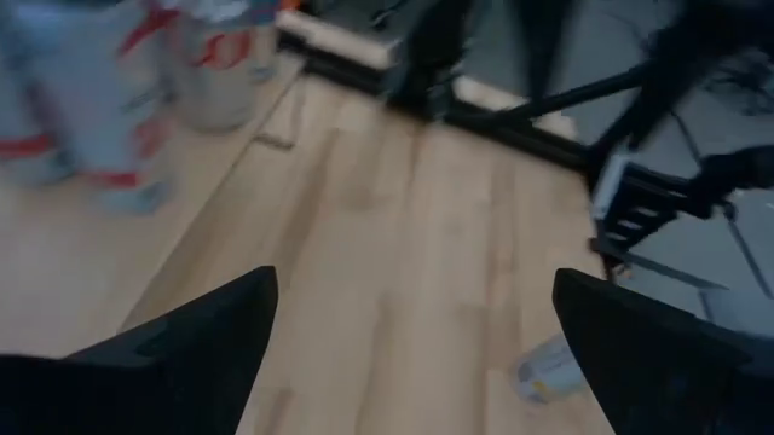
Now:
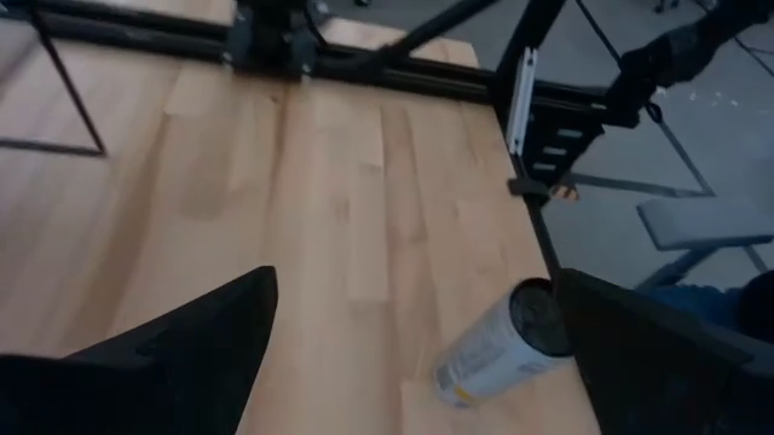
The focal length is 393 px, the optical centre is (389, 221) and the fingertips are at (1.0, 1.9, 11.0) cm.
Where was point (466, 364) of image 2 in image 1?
[547, 362]
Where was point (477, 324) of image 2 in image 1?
[553, 339]
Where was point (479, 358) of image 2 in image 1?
[558, 359]
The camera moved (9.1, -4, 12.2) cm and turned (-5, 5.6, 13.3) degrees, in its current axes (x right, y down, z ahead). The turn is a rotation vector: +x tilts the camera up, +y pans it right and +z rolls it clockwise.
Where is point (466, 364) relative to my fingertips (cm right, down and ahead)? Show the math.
Match in image 1: (547, 362)
Lens distortion: small
With the camera's turn undone = (547, 362) rotated by (5, -5.6, -13.3) degrees = (524, 287)
Disparity in y = 287 - 364 = -77 px
Pixels from centre = 287 - 221 = 66 px
Depth = (focal length * move down - pixels from centre * move ahead) / disparity = (393 * (-4) - 66 * 12.2) / (-77) = (-1572 - 805.2) / (-77) = -2377.2 / (-77) = 30.9 cm
Right of the camera = (x - centre x) * depth / focal length = (466 - 389) * 30.9 / 393 = 6.1 cm
Down from the camera = (y - centre y) * depth / focal length = (364 - 221) * 30.9 / 393 = 11.2 cm
Offset = (right, down, depth) - fingertips = (6.1, 11.2, 30.9) - (1.0, 1.9, 11.0) = (5.1, 9.3, 19.9) cm
Between the fingers? no
